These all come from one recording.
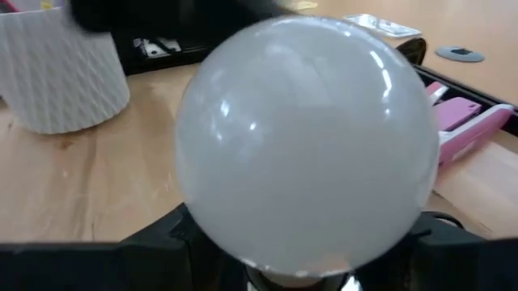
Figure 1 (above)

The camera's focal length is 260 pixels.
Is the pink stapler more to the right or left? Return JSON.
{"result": "right"}

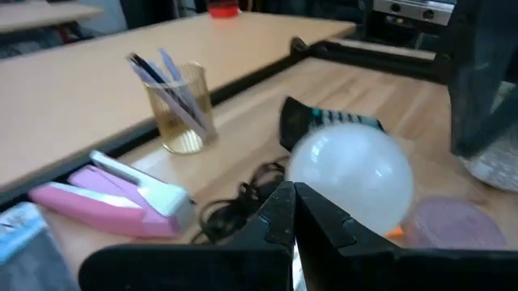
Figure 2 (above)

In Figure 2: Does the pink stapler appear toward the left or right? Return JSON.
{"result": "left"}

